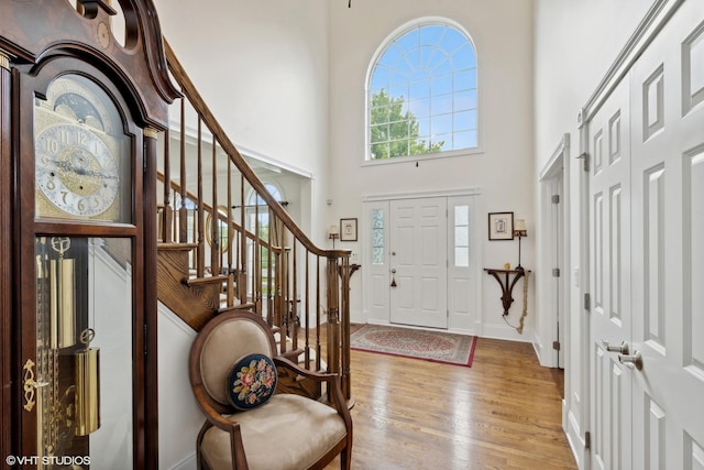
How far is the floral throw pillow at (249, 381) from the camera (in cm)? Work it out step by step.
Opposite edges: (252, 353), (252, 409)
Physical size ≈ 29.1 cm
Size in pixels = 409 − 353 = 56 px
Focal length ≈ 340 px
Distance from the camera = focal length × physical size / size in pixels = 340 × 29.1 / 56 = 176.7 cm
